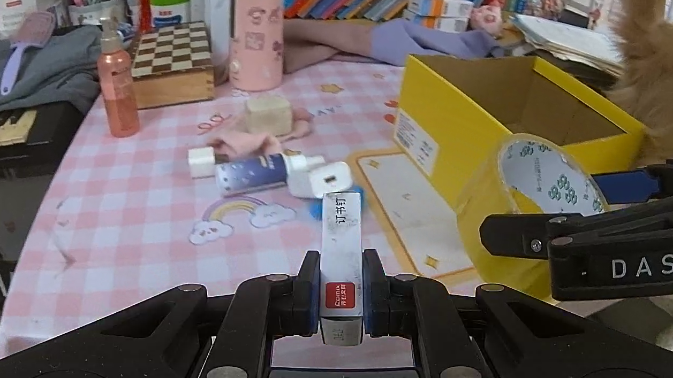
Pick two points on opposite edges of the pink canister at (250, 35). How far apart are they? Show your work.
Real size ≈ 7.7 cm
Opposite edges: (231, 35), (283, 36)
Apparent size = √((283 − 231)² + (36 − 35)²) = 52 px
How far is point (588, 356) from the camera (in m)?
0.058
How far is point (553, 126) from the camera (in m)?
0.535
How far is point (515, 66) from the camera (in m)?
0.535
